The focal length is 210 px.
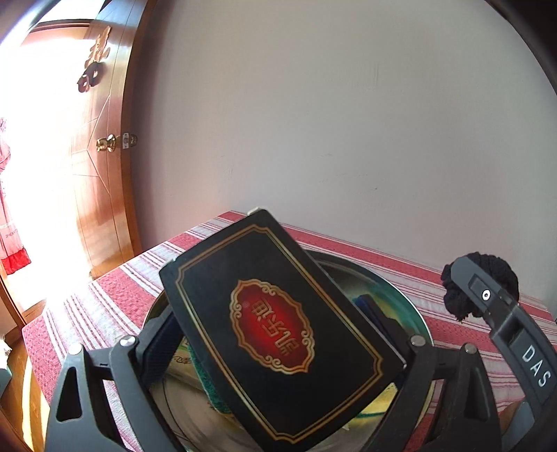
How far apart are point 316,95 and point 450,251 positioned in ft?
1.661

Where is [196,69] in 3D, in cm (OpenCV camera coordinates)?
(-25.7, -56.9, 52.0)

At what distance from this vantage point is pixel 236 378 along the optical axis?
2.59 inches

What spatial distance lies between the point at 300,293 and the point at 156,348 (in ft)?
0.221

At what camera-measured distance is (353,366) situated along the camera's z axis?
0.064 metres

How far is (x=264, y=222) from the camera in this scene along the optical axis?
105 mm

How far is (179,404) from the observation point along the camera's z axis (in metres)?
0.134

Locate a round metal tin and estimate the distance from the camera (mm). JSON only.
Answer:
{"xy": [400, 299], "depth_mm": 240}

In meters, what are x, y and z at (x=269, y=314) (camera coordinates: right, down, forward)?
(-0.001, 0.030, 0.080)

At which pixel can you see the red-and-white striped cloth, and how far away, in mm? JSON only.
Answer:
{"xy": [115, 296], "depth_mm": 247}

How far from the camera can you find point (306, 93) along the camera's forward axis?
1.398ft

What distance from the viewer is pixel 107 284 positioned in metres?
0.261

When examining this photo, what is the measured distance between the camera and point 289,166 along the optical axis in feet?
1.711

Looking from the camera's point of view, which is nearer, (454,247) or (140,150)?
(454,247)

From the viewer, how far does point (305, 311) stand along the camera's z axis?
79 millimetres

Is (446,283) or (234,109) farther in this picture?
(234,109)

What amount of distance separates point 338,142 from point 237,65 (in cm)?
37.7

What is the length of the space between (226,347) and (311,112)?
1.696 ft
